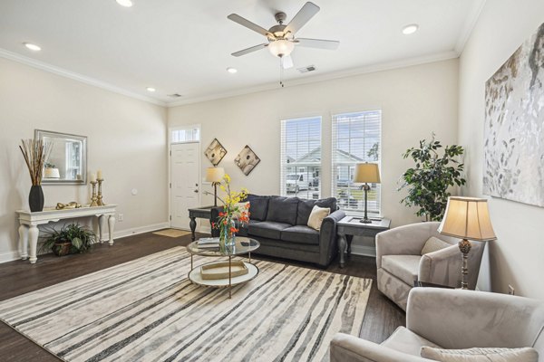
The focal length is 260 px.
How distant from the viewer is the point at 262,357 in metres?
1.77

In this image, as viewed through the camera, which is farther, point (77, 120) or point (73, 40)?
point (77, 120)

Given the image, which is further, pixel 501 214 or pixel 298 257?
pixel 298 257

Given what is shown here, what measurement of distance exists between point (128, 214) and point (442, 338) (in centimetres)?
561

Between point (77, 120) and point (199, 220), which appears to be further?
point (199, 220)

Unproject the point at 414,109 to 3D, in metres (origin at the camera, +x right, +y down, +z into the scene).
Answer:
(2.10, -1.06, 3.76)

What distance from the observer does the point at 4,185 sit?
3.70 m

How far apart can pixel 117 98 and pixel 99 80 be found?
46cm

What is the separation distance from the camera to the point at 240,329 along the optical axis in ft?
6.86

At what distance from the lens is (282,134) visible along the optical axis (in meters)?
4.79

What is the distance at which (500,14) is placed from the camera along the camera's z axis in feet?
6.72

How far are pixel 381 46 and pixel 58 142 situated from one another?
17.0 feet

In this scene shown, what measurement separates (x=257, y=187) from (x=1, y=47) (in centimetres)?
424

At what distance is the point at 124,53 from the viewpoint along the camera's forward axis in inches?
143

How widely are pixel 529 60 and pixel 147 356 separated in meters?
3.09

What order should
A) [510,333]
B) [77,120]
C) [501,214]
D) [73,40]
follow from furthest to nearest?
1. [77,120]
2. [73,40]
3. [501,214]
4. [510,333]

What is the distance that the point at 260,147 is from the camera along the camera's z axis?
196 inches

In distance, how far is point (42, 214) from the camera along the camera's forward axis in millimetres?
3689

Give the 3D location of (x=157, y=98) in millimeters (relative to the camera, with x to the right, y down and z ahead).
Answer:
(-2599, -1880, 5781)

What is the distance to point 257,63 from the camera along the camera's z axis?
3.92 metres

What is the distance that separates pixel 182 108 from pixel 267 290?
15.6 feet

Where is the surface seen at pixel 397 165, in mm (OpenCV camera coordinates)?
(1901, -240, 3861)

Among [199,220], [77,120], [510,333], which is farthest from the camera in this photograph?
[199,220]
